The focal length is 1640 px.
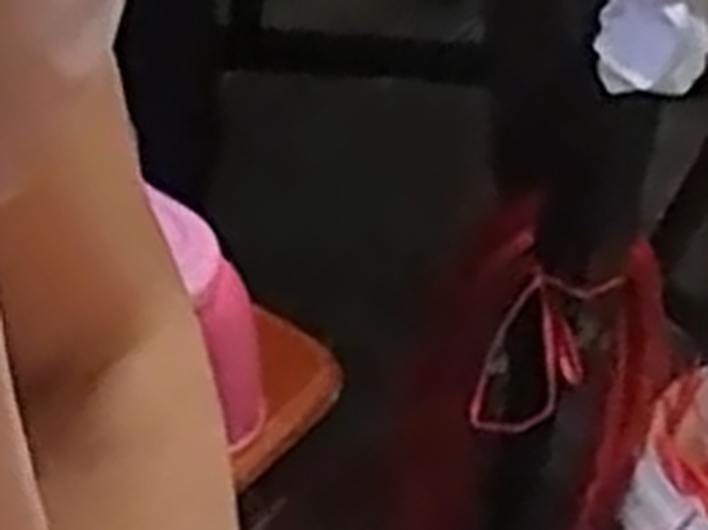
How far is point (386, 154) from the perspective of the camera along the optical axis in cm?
190.5

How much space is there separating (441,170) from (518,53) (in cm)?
15.7

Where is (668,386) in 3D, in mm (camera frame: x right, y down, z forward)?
(285, 111, 1531)

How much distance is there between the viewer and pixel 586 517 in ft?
4.992

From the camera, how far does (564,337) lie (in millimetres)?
1304

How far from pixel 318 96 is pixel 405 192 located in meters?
0.155

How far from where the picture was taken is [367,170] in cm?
191.6

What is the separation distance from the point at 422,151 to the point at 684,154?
0.962ft

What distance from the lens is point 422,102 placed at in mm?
1893

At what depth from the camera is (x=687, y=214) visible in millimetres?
1880

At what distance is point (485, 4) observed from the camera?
1.909 m

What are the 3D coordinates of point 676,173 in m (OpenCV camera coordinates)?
(0.361, -0.103, 1.893)

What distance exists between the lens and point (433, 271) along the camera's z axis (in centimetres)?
188.7

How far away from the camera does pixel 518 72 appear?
187.2 centimetres

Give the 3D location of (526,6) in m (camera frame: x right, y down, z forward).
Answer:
(0.191, -0.290, 1.870)
